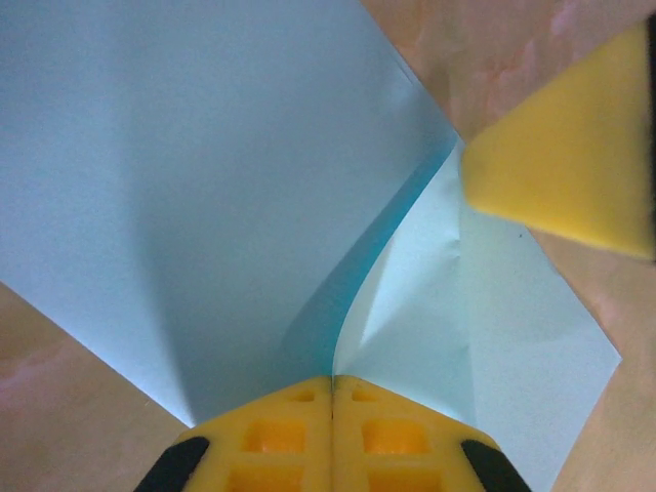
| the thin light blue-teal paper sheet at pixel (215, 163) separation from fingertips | 2.1 inches |
